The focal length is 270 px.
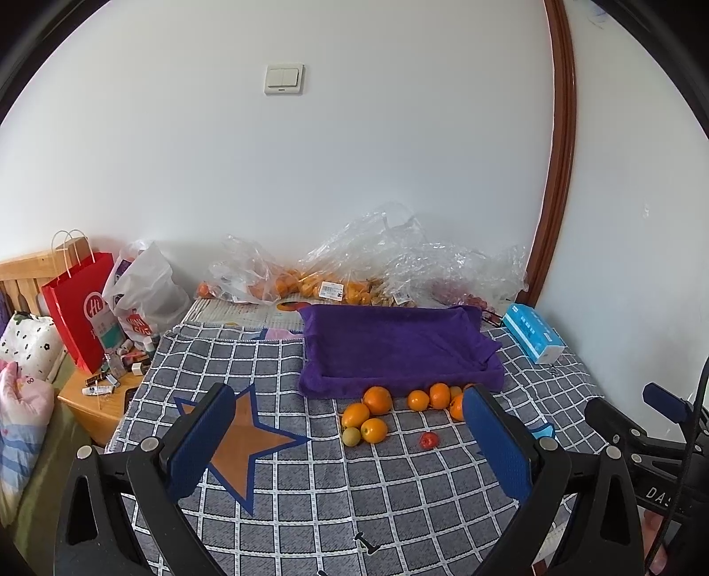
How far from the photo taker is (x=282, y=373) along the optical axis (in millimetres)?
406

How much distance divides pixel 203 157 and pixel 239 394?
1.805 feet

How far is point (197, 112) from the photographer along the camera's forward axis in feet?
1.494

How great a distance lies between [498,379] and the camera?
40.9cm

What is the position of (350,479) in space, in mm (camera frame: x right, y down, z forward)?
(1, 197, 269)

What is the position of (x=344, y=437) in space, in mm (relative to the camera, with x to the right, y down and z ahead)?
(-6, 161, 312)

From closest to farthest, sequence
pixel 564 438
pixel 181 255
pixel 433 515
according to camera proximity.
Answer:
pixel 433 515 < pixel 564 438 < pixel 181 255

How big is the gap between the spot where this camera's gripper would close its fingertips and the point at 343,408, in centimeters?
25.9

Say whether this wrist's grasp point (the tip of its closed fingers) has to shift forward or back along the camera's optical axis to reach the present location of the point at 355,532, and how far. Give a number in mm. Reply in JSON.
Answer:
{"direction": "forward", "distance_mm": 79}

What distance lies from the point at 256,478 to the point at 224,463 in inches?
1.68

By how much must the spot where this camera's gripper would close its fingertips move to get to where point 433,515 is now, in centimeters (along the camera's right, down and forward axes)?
(9.5, 20.0, 10.0)

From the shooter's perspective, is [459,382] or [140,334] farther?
[140,334]

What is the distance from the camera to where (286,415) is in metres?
0.339

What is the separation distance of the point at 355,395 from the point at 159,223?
2.167ft

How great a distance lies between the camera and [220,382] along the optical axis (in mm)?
373

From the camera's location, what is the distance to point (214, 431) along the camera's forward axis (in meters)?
0.083

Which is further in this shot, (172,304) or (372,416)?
(172,304)

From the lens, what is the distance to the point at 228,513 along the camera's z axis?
8.17 inches

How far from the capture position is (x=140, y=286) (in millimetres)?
488

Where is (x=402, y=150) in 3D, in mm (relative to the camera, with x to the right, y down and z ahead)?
(127, -374, 565)

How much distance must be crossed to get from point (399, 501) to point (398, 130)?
2.304 feet

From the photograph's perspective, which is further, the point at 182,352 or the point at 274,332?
the point at 274,332

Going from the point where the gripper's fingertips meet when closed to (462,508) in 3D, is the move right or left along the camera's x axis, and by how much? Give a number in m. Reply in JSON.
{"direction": "right", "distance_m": 0.134}

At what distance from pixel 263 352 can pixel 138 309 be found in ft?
1.212

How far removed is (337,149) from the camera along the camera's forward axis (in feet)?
1.811

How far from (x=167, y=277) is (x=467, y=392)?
2.199ft

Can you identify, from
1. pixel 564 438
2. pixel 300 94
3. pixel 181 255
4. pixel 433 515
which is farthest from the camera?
pixel 181 255
